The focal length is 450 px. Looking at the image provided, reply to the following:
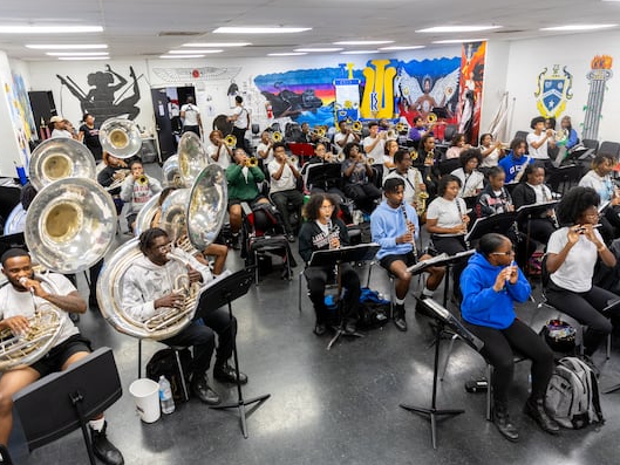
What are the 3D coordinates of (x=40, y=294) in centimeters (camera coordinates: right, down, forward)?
(-181, 42, 303)

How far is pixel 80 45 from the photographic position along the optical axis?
25.1 feet

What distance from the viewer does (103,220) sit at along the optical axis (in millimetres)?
3862

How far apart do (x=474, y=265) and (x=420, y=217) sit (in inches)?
128

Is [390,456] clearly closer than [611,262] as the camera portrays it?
Yes

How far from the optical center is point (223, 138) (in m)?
8.08

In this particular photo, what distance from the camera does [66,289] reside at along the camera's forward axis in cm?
333

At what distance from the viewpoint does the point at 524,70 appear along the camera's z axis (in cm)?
1152

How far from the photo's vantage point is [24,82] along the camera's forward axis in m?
11.5

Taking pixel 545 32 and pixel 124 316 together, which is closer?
pixel 124 316

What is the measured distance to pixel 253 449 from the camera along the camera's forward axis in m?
3.19

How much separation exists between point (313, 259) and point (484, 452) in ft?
6.47

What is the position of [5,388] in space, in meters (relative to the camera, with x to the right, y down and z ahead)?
(-1.96, 1.00, 2.90)

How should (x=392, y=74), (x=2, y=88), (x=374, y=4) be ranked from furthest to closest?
(x=392, y=74), (x=2, y=88), (x=374, y=4)

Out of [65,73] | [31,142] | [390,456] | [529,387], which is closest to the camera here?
[390,456]

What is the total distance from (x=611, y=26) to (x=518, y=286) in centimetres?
781

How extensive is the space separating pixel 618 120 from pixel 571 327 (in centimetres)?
761

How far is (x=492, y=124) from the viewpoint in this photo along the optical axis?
1212cm

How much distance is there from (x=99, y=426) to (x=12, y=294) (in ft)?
3.62

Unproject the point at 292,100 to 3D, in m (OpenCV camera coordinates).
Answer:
(-0.64, -4.80, 16.20)

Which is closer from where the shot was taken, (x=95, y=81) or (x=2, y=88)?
(x=2, y=88)

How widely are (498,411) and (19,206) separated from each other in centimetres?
535

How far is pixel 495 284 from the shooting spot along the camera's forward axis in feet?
10.3
